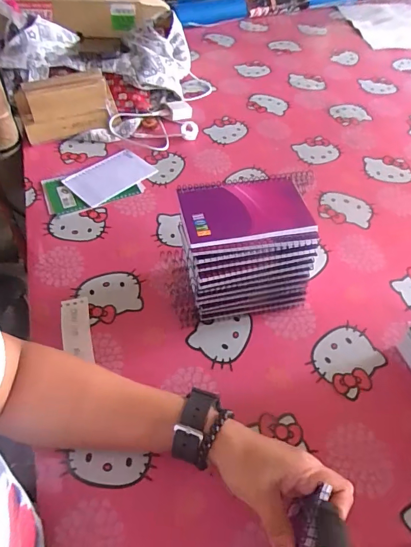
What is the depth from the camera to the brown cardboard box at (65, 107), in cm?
68.0
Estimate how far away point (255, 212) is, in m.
0.417
